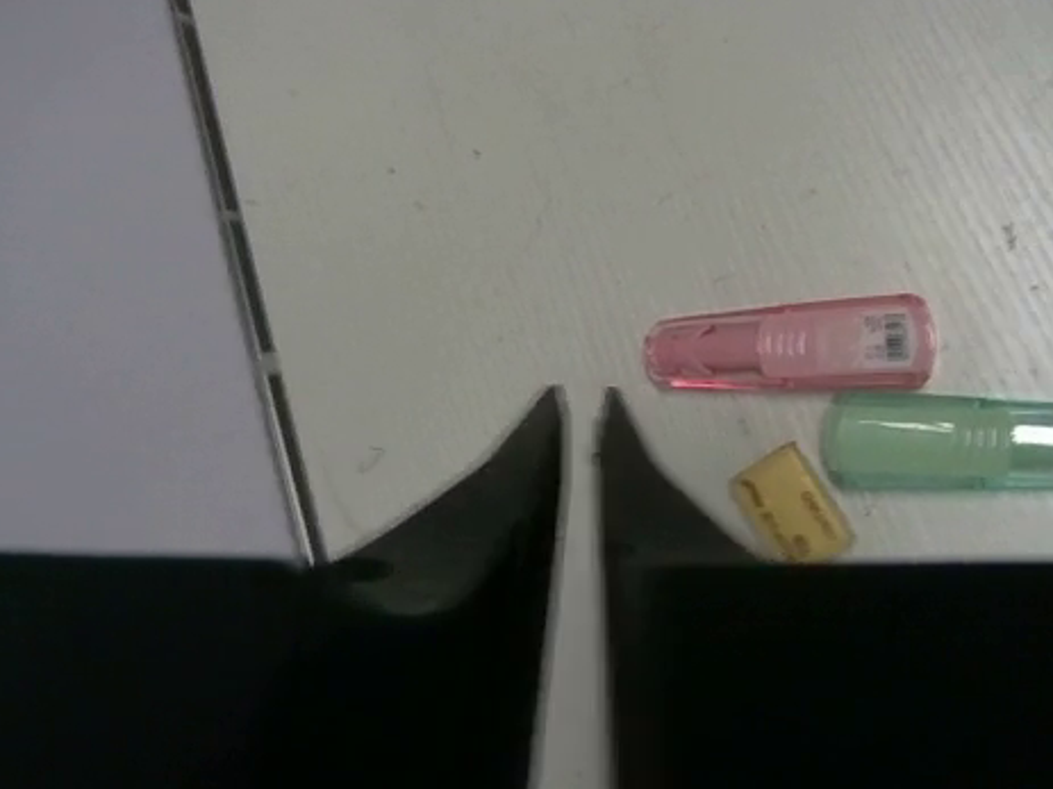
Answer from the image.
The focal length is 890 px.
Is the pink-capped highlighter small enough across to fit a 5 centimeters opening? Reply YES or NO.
YES

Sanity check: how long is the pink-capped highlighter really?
8.6 centimeters or so.

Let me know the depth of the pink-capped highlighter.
25.1 centimeters from the camera.

